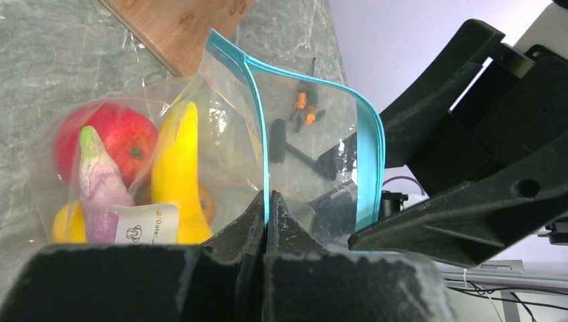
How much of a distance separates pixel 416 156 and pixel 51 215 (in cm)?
28.7

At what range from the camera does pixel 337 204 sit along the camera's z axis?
0.167m

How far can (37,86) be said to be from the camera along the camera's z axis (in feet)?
0.780

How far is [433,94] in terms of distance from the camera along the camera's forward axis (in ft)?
0.531

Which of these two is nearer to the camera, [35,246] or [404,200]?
[35,246]

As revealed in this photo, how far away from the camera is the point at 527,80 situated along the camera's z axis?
0.144 meters

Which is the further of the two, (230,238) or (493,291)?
(493,291)

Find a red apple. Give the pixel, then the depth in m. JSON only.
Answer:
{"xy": [107, 137], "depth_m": 0.207}

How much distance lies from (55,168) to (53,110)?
0.165ft

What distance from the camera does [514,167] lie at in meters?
0.126

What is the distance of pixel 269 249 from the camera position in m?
0.078

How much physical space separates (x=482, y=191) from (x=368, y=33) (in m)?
0.730

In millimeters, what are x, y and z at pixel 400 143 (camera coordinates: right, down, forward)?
(75, -12, 185)

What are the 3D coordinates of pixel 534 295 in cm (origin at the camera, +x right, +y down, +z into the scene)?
(57.8, 30.4, 65.8)

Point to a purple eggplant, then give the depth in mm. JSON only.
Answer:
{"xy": [99, 191], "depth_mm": 181}

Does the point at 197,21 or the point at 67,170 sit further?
the point at 197,21

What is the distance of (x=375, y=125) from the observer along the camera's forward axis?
16.4cm

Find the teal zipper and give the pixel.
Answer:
[264,142]

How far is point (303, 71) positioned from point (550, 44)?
48.5 centimetres

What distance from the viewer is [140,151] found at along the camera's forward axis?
0.701ft
